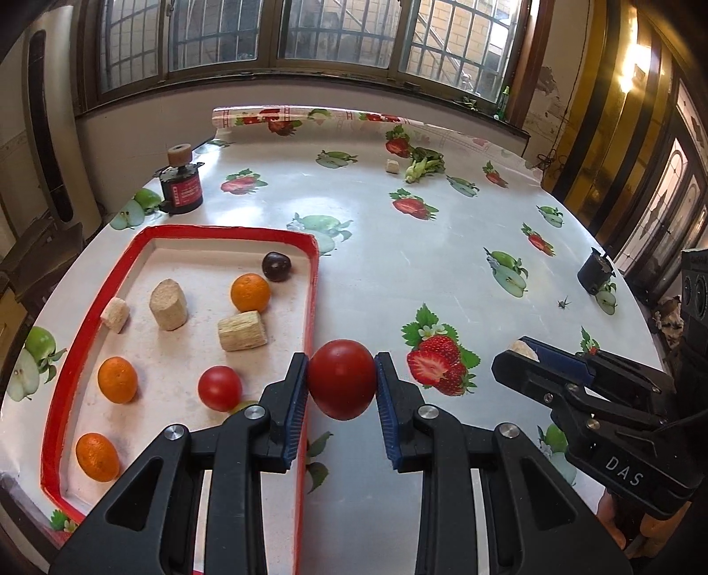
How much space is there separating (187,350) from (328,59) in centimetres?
152.6

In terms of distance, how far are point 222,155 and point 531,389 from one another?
0.581m

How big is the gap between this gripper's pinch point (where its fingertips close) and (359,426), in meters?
0.082

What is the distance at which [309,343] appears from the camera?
0.192 metres

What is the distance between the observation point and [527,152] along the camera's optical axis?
1107 mm

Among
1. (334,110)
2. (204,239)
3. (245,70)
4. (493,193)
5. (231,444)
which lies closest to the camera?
(231,444)

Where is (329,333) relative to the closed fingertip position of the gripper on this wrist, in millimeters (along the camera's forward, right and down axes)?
(100, -9, 2)

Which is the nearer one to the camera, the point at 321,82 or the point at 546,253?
the point at 546,253

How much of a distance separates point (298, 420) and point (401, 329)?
0.171 meters

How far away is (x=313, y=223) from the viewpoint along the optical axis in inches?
13.11

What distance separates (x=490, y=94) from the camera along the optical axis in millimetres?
1055

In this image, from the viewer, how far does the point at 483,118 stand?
1.023 meters

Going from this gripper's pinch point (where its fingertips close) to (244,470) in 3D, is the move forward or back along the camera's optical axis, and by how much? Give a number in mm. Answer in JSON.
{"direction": "back", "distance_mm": 76}

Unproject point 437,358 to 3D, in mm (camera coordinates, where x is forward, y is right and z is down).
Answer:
(226, 86, 60)

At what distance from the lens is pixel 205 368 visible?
0.189 meters

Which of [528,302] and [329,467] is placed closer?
[329,467]

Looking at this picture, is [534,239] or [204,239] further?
[534,239]

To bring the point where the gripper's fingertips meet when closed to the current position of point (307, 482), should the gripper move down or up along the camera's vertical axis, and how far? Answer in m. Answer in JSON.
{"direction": "down", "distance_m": 0.093}

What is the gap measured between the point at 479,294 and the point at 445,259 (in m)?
0.062

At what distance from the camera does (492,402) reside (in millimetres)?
200

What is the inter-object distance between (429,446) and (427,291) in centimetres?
22.5

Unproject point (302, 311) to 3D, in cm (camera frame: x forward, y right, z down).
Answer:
(24.0, -3.3, 1.9)

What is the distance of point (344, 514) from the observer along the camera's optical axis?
13.5cm

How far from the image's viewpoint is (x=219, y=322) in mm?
194

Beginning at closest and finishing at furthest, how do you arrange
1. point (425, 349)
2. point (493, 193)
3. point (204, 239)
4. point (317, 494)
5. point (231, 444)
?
point (231, 444) → point (317, 494) → point (425, 349) → point (204, 239) → point (493, 193)

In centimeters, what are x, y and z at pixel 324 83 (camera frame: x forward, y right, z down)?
(99.6, -7.1, -95.7)

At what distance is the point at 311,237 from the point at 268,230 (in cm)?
4.5
